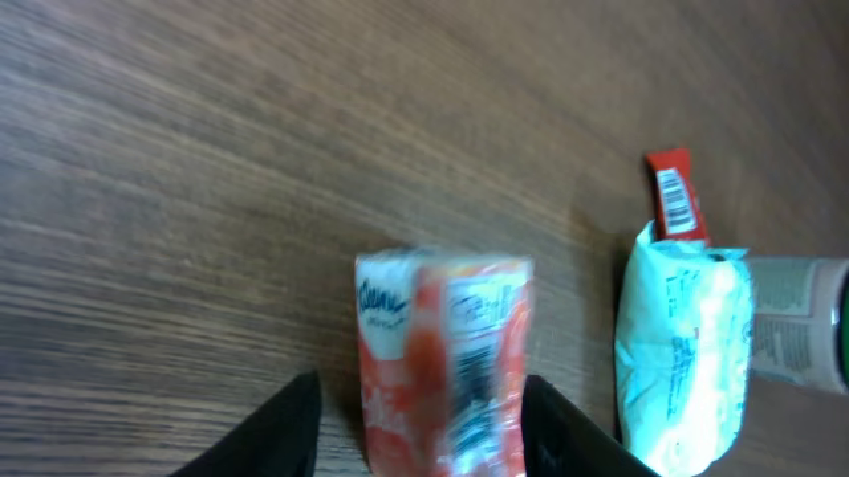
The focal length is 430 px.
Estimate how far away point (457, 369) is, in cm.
8.9
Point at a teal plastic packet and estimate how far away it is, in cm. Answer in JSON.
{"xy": [682, 349], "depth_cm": 17.9}
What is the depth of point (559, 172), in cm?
18.4
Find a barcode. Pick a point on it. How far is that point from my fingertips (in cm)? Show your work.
Where the fingertips would meet: pixel (419, 395), depth ≈ 9.5 cm
Barcode: pixel (679, 217), depth ≈ 21.4 cm
Ahead = object depth - fingertip depth = 21.4 - 9.5 = 11.9 cm
Right of the fingertips ≈ 13.0 cm
Down from the fingertips ≈ -4.5 cm
Straight-line distance = sqrt(ahead^2 + right^2 + down^2) = sqrt(11.9^2 + 13.0^2 + (-4.5)^2) = 18.2 cm
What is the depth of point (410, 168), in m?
0.145
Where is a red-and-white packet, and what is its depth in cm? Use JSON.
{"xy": [443, 305], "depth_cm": 8.7}
